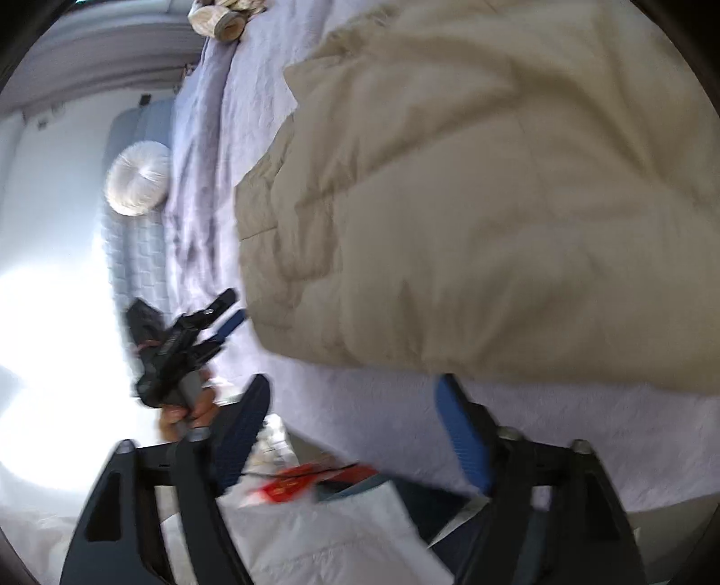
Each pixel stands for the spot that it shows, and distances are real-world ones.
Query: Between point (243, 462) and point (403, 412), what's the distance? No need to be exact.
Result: 21 centimetres
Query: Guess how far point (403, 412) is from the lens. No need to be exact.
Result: 26 centimetres
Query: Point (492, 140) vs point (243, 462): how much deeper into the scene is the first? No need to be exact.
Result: 3 centimetres
